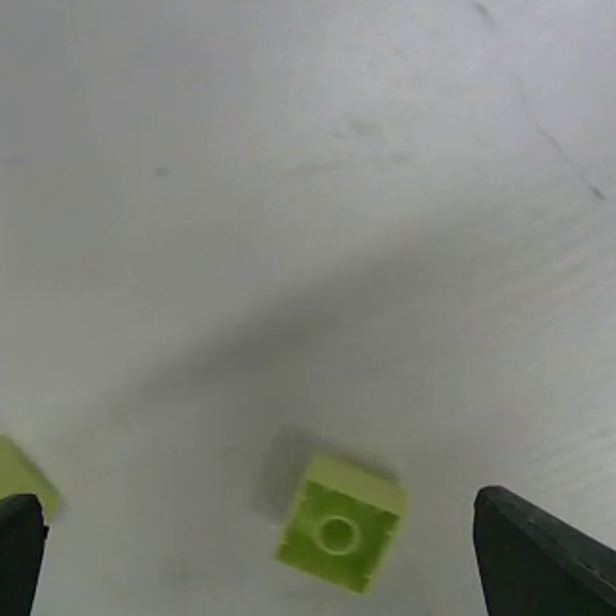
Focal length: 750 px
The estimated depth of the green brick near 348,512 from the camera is 222 millimetres.
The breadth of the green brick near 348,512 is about 30 millimetres.
